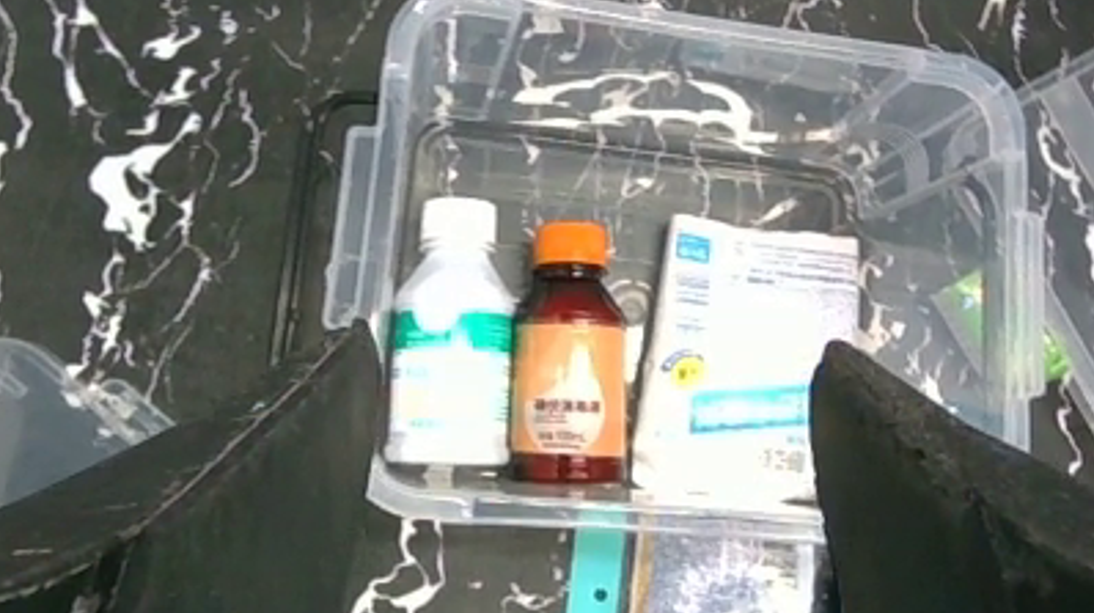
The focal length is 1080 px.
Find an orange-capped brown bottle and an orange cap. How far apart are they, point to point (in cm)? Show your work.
Orange-capped brown bottle: pixel (570, 350), depth ≈ 39.8 cm
Orange cap: pixel (570, 240), depth ≈ 41.5 cm
Difference in the image plane ≈ 4.0 cm
Depth difference = 41.5 − 39.8 = 1.7 cm
Total distance = √(difference in the image plane² + depth difference²) = √(4.0² + 1.7²) = 4.3 cm
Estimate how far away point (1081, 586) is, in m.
0.067
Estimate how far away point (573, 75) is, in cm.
39.6
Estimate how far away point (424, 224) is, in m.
0.413
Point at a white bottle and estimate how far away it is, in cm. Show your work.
Position in the image: (452, 303)
Opposite edges: (447, 462), (458, 199)
Apparent span = √((458 − 447)² + (462 − 199)²) = 263 px
Physical span ≈ 9.8 cm
Depth = focal length × physical span ÷ apparent span = 1080 × 9.8 ÷ 263 = 40.2 cm
